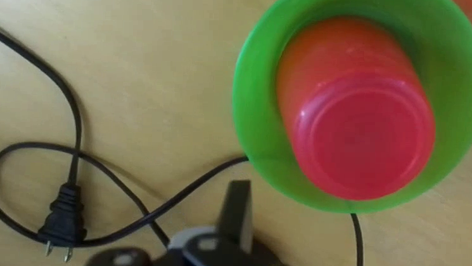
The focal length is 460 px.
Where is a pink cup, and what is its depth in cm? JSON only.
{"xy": [357, 116], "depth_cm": 17.8}
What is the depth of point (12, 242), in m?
0.30
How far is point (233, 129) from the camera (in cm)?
27.1
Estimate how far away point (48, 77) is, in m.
0.26
